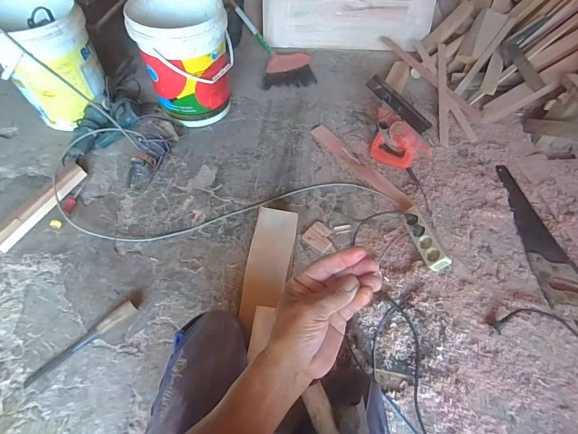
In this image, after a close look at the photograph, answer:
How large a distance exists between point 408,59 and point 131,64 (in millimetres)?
1228

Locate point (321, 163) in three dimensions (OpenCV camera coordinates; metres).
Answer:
(0.116, -0.192, 1.170)

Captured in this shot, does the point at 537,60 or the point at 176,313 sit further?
the point at 537,60

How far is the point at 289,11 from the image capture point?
1490 mm

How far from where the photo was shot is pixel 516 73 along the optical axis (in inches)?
49.01

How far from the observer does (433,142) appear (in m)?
1.215

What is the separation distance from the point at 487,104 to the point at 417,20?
20.77 inches

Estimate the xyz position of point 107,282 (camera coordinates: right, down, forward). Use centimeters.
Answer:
(-50.2, 18.1, 90.3)

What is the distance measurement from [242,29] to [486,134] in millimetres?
1177

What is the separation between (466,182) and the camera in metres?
1.133

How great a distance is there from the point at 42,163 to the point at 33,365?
2.272 ft

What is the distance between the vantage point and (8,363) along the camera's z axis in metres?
0.782

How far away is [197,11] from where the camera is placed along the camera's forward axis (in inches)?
46.45

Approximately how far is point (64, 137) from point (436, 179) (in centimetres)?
136.4

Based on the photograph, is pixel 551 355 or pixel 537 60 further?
pixel 537 60

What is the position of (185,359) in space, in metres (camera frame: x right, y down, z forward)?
(-0.188, 0.259, 0.595)

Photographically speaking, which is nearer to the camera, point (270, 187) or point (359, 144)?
point (270, 187)

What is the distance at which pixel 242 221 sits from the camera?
101.3cm

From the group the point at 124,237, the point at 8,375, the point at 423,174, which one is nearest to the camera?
the point at 8,375

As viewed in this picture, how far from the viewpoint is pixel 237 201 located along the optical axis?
106.1 centimetres

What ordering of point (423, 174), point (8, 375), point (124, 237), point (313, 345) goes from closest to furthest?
point (313, 345)
point (8, 375)
point (124, 237)
point (423, 174)

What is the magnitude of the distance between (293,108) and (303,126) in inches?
4.43

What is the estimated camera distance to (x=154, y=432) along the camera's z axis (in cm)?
50.3
